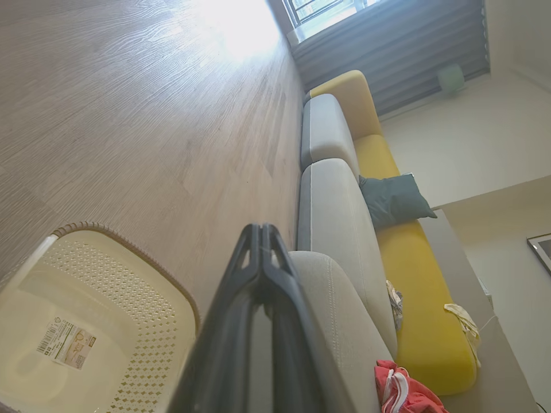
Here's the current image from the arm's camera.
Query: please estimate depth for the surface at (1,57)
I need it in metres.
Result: 0.45 metres
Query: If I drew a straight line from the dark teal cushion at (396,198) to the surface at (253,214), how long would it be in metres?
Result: 1.22 metres
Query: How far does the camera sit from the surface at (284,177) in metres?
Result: 1.62 metres
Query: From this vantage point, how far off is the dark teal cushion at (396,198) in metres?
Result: 1.95 metres
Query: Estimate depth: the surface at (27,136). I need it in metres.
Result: 0.46 metres
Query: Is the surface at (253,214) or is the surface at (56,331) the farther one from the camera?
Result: the surface at (253,214)
